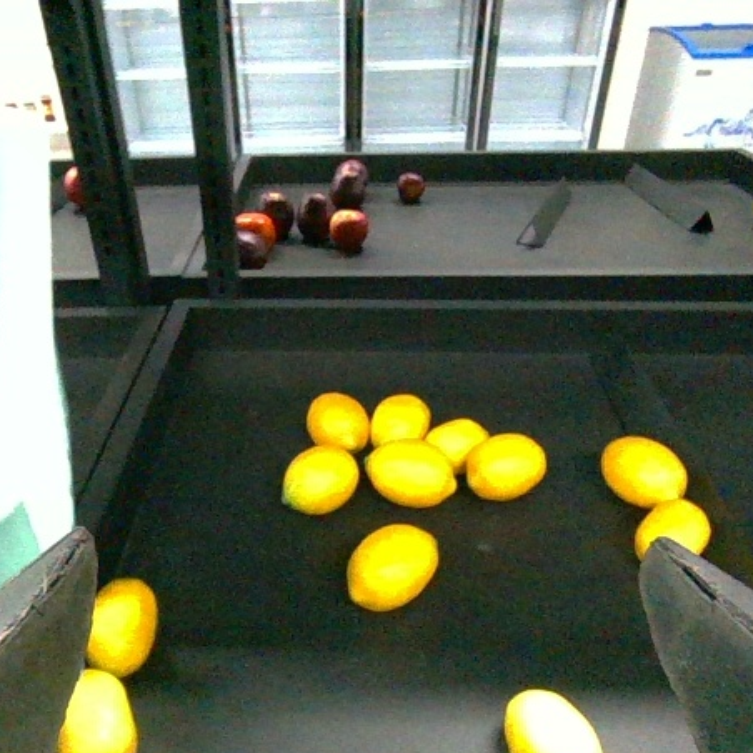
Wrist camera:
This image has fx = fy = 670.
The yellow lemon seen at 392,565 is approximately 87 mm in width.
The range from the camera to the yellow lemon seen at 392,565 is 560 mm.
